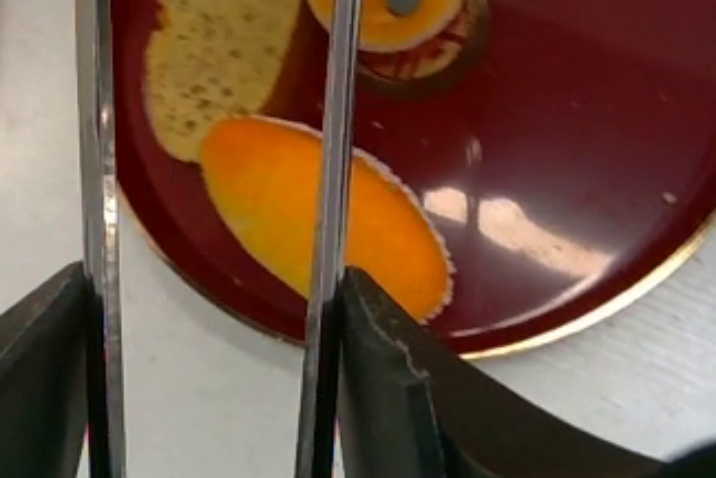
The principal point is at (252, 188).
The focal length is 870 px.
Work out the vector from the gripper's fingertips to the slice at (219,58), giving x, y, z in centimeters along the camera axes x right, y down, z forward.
(-0.9, -7.5, 24.3)
